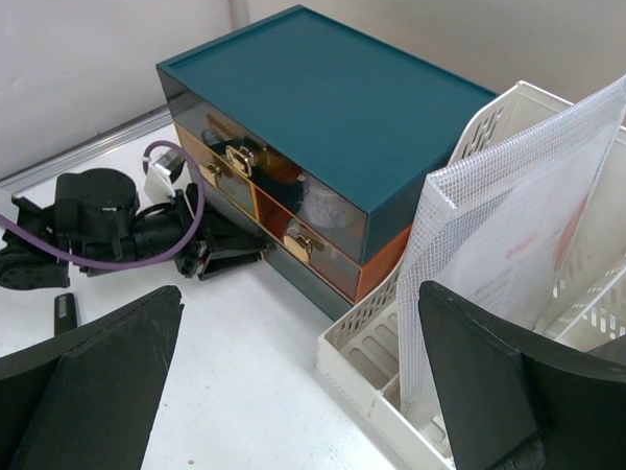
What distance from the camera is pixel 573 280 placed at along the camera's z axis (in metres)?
0.438

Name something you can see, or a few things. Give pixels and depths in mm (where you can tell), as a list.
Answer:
- mesh pouch [500,226]
- file rack [375,372]: 484 mm

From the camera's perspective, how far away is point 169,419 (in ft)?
1.483

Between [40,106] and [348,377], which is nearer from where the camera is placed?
[348,377]

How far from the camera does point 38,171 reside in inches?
28.43

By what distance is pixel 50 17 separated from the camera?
679 mm

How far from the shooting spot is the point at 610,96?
0.290 m

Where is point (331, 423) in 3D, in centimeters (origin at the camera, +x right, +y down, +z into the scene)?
(2.0, 20.8, 45.1)

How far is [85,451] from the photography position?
3.40 inches

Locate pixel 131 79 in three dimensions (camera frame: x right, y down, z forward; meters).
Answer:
(-0.369, -0.316, 0.839)

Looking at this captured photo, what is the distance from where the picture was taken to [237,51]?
0.497 metres

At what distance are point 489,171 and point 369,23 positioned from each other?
1.498 ft

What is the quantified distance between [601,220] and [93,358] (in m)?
0.435

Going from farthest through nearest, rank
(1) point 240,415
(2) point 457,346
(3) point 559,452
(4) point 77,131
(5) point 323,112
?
1. (4) point 77,131
2. (1) point 240,415
3. (5) point 323,112
4. (2) point 457,346
5. (3) point 559,452

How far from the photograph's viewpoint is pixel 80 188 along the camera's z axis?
38.6cm

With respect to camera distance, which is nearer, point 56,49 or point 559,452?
point 559,452

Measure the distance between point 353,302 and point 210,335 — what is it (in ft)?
0.634

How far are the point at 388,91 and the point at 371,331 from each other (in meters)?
0.285
